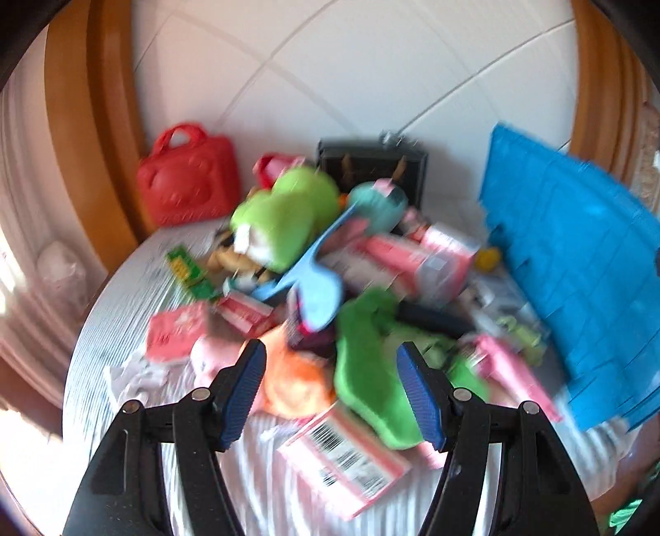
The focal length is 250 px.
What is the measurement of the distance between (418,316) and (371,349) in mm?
90

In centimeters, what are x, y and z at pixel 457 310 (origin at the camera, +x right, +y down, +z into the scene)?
(22.2, 5.4, 39.7)

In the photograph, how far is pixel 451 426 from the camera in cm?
6.5

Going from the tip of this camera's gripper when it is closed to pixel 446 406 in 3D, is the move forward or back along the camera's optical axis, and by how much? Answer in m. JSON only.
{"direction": "back", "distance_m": 0.058}

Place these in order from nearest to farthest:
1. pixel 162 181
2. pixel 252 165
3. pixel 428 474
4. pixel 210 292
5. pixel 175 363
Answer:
1. pixel 428 474
2. pixel 175 363
3. pixel 210 292
4. pixel 162 181
5. pixel 252 165

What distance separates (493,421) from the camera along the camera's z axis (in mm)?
65

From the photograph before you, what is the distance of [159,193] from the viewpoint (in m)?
0.55

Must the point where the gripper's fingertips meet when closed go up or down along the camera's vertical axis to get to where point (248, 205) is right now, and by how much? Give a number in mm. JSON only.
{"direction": "up", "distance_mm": 149}

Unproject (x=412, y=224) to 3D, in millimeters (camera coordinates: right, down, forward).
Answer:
(161, -105, 467)

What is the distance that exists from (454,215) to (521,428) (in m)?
0.70

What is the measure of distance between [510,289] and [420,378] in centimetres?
45.3

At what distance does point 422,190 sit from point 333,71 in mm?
408

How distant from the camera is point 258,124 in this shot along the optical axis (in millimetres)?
611

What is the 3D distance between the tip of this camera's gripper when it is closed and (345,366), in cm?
12.5

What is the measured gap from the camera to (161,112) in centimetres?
53.6

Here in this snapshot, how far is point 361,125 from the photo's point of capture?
2.019ft

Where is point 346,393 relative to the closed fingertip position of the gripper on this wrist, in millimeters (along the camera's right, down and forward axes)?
(17, 74, 94)

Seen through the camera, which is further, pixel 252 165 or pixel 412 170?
pixel 252 165

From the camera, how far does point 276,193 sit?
15.47 inches

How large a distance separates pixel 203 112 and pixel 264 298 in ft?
2.01

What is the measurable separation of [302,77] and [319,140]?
7.81 inches

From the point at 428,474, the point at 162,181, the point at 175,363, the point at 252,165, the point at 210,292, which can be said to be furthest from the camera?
the point at 252,165

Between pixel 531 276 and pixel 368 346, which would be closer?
pixel 368 346

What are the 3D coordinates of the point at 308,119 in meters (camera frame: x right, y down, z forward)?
(-0.057, -0.444, 0.605)

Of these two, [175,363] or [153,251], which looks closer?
[175,363]

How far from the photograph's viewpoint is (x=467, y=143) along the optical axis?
2.027ft

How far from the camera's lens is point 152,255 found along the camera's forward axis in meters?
0.57
